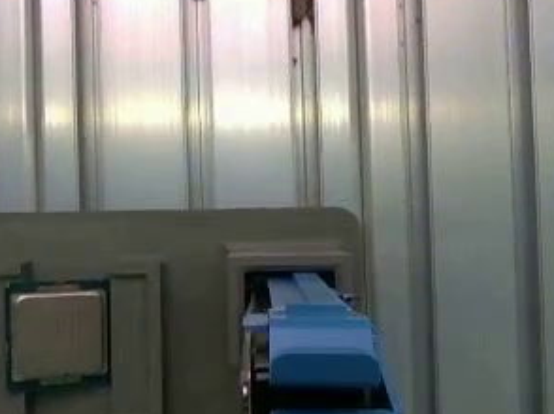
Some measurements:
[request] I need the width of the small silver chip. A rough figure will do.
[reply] 32 mm
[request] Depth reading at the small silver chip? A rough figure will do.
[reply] 255 mm
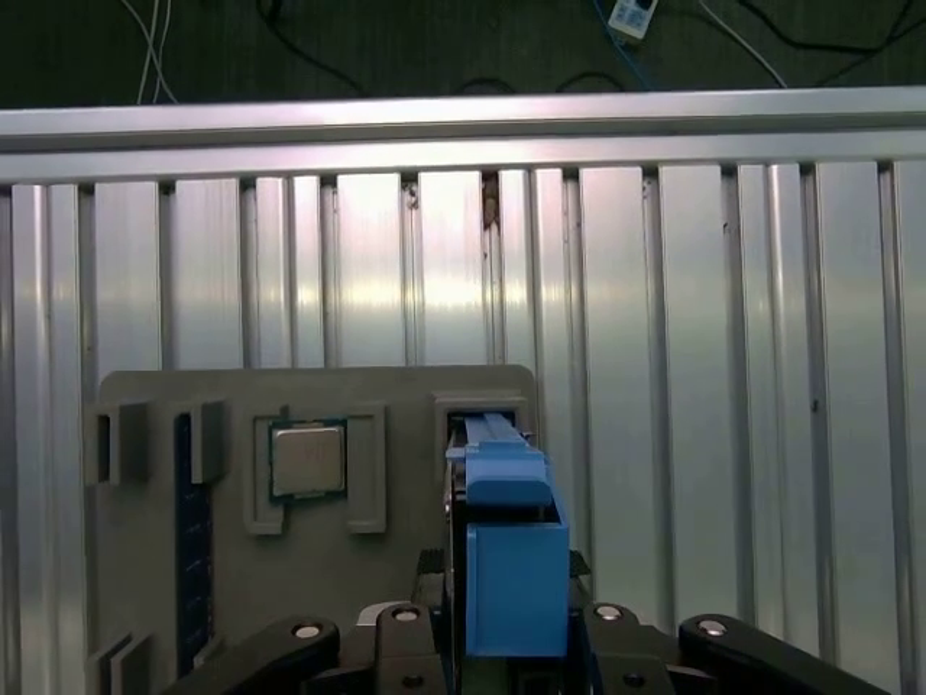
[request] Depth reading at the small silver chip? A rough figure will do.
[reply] 261 mm
